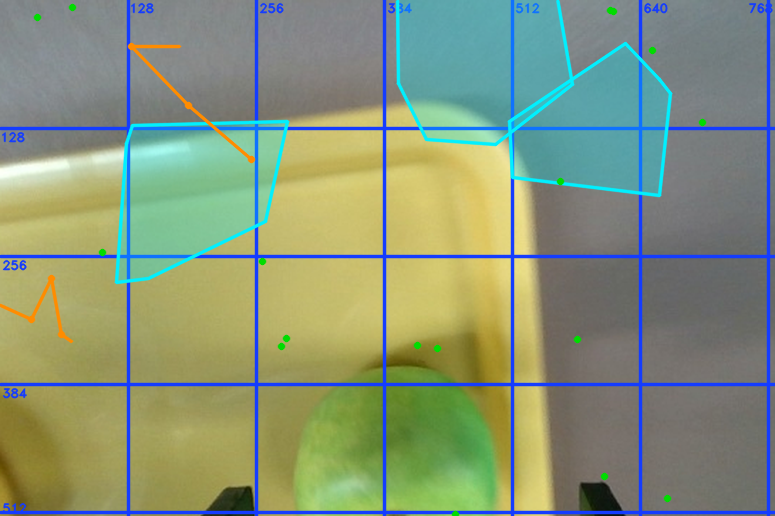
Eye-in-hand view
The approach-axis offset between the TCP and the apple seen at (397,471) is 3.1 cm.
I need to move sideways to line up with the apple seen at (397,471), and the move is 0.9 cm to the left.
